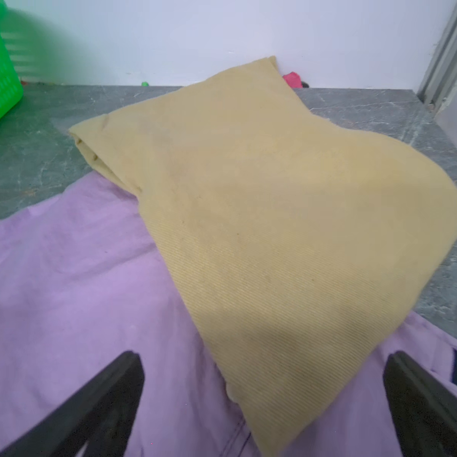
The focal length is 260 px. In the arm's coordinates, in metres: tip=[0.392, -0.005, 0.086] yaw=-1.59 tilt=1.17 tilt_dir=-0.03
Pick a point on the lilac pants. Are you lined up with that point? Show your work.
Lilac pants: at (52, 296)
Spot straight below the gripper: (257, 396)
Offset right in the image ≈ -0.138 m
Offset up in the image ≈ 0.053 m
Image right, in the arm's axes = (cos(yaw), sin(yaw)) = (cos(-1.59), sin(-1.59)) = (-0.019, -1.000)
Image up, in the arm's axes = (-sin(yaw), cos(yaw)) = (1.000, -0.019)
Move = offset right · image right + offset up · image up = -0.138 · (-0.019, -1.000) + 0.053 · (1.000, -0.019) = (0.056, 0.137) m
New position = tip + move = (0.392, -0.005) + (0.056, 0.137) = (0.448, 0.132) m
Length of the move = √(0.056² + 0.137²) = 0.148 m
Lined up (within 0.02 m)? 0.148 ≥ 0.02, so no
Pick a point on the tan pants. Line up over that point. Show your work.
Tan pants: at (270, 217)
Spot straight below the gripper: (257, 396)
Offset right in the image ≈ 0.009 m
Offset up in the image ≈ 0.106 m
Image right, in the arm's axes = (cos(yaw), sin(yaw)) = (cos(-1.59), sin(-1.59)) = (-0.019, -1.000)
Image up, in the arm's axes = (-sin(yaw), cos(yaw)) = (1.000, -0.019)
Move = offset right · image right + offset up · image up = 0.009 · (-0.019, -1.000) + 0.106 · (1.000, -0.019) = (0.106, -0.011) m
New position = tip + move = (0.392, -0.005) + (0.106, -0.011) = (0.498, -0.016) m
Length of the move = √(0.106² + (-0.011)²) = 0.107 m
Lined up before the move (within 0.02 m)? 0.107 ≥ 0.02, so no
